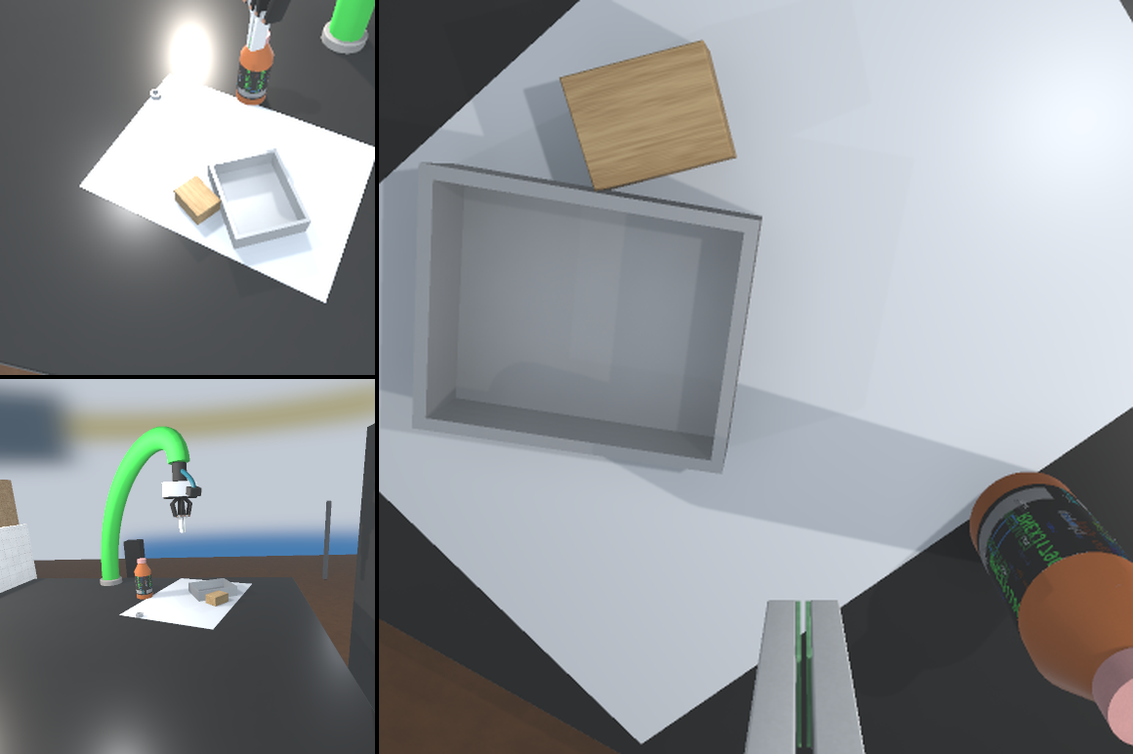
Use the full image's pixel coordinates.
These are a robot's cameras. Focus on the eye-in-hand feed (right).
How much farther away does point (1070, 728) sit than the tray at pixel (578, 316)? Use cm. 5.7 centimeters
From where this photo was taken, how far away is the bottle at pixel (1083, 607)? Use cm. 25.8 centimeters
Estimate how far the tray at pixel (578, 316) lies from the block at pixel (649, 117) in the physical scene. Use cm. 9.9 centimeters
Where along the depth axis is the block at pixel (649, 117), counting from the camera? Use cm. 28.9 centimeters
